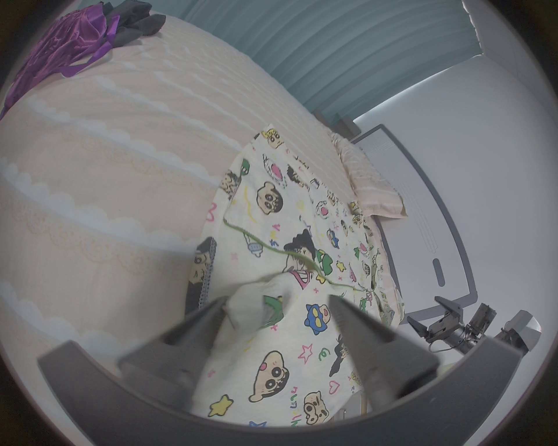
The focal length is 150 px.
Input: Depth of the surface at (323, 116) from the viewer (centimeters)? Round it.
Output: Estimated at 131 centimeters.
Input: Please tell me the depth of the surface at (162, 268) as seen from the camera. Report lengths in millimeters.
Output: The depth is 86 millimeters.
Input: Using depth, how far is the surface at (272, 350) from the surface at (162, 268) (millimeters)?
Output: Close to 111 millimeters.
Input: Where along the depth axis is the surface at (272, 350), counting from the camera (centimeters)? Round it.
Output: Maybe 11 centimeters.
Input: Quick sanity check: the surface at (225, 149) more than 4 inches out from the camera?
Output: Yes.
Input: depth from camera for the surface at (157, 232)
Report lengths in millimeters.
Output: 92 millimeters, roughly.
